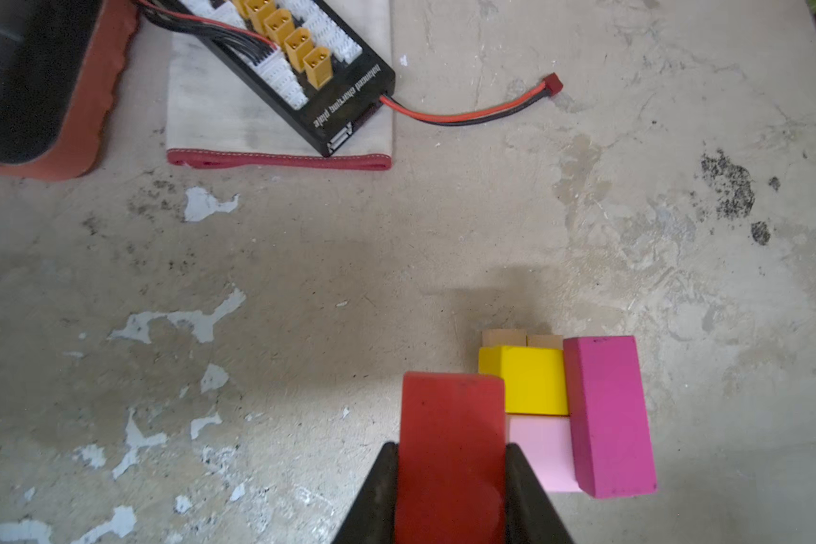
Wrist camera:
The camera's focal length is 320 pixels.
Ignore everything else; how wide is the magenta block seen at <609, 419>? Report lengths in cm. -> about 3.2 cm
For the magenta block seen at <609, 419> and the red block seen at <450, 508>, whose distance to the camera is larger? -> the magenta block
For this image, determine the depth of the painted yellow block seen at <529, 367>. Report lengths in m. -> about 0.149 m
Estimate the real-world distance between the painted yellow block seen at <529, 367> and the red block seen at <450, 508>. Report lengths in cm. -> about 7.8 cm
